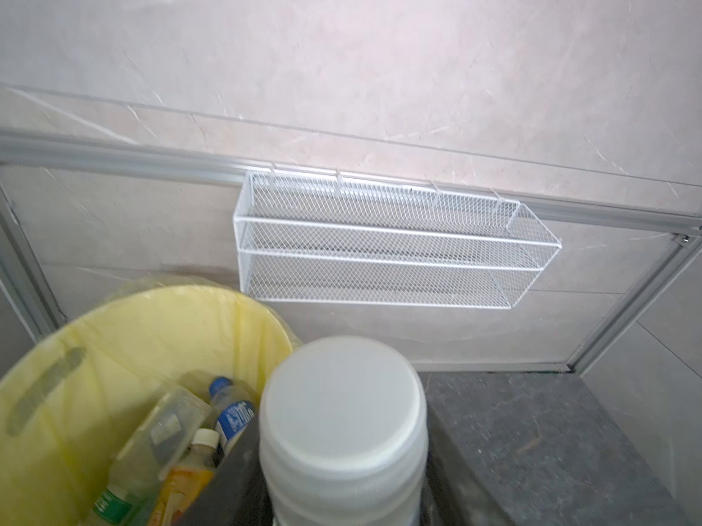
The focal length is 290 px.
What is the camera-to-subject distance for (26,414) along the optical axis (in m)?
0.29

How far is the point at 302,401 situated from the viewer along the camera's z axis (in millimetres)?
66

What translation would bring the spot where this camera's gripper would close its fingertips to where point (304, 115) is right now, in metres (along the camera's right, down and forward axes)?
(-0.061, -0.232, 0.292)

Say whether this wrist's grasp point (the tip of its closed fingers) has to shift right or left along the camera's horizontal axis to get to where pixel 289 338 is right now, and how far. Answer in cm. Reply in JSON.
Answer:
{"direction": "left", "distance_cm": 7.0}

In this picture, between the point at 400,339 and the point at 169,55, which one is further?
the point at 400,339

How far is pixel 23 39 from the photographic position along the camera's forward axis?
1.013 ft

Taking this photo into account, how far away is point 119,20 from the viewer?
30.9 cm

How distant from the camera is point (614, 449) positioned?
0.65 metres

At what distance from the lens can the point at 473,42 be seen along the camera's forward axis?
0.36 meters

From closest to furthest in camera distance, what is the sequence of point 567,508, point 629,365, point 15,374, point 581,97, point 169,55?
point 15,374 → point 169,55 → point 581,97 → point 567,508 → point 629,365

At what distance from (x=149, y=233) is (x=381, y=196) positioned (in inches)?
14.43

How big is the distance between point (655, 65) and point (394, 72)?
1.236 feet

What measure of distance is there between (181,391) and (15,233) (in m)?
0.33

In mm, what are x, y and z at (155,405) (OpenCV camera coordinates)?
(-288, 195, 439)

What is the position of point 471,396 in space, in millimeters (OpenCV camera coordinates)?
(273, 282, 683)

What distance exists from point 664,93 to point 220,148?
65.4cm

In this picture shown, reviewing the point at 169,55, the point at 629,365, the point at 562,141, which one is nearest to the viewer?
the point at 169,55

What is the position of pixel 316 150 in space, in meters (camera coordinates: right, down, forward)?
(-0.050, -0.152, 0.417)

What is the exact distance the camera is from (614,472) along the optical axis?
614 millimetres

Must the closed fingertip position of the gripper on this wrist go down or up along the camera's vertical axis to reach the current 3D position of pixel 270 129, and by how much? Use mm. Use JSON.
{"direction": "up", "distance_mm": 217}

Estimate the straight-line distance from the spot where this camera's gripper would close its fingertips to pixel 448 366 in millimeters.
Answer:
718

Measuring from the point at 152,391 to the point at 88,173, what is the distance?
0.30 meters

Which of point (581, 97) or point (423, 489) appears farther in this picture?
point (581, 97)

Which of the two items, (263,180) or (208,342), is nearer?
(263,180)

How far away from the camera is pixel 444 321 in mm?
670

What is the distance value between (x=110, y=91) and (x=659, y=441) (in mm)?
1151

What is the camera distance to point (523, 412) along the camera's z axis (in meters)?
0.68
